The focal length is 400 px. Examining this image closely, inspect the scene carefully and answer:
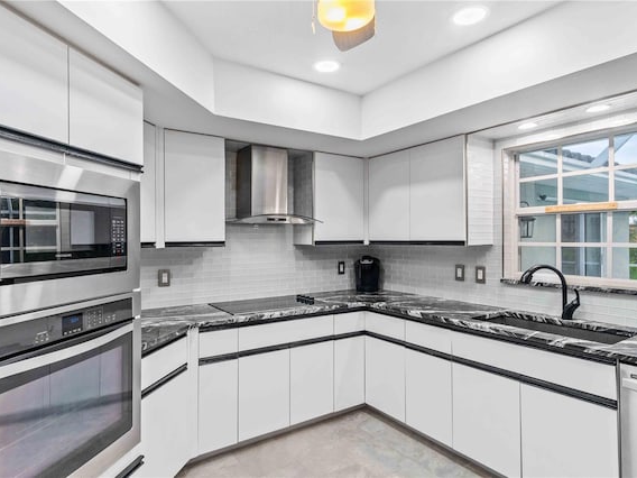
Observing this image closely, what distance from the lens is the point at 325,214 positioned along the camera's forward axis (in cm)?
351

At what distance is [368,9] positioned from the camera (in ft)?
4.03

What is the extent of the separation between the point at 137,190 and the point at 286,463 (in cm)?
194

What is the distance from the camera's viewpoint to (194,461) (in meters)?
2.53

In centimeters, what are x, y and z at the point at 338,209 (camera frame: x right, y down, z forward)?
(18, -27, 358)

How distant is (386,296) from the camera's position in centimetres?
353

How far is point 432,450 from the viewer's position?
2699 mm

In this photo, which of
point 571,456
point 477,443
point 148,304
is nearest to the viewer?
point 571,456

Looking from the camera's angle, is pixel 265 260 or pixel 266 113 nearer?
pixel 266 113

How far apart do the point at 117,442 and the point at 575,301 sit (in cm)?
265

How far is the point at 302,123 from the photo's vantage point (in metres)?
2.74

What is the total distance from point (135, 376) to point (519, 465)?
2078mm

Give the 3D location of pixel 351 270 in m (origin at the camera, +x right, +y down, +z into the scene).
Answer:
(0.34, 0.33, 4.06)

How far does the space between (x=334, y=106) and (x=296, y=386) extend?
6.75 feet

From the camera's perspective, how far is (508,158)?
120 inches

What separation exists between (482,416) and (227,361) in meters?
1.62

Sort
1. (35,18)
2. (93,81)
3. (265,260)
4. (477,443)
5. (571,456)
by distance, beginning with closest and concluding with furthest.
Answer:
(35,18)
(93,81)
(571,456)
(477,443)
(265,260)

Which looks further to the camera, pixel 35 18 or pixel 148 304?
pixel 148 304

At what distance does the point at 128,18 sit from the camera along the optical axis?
1578 millimetres

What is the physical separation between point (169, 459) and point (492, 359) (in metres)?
1.92

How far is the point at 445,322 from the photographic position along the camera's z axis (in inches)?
103

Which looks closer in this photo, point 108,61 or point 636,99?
point 108,61

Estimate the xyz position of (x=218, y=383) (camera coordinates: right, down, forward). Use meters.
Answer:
(-0.65, 0.93, 2.56)
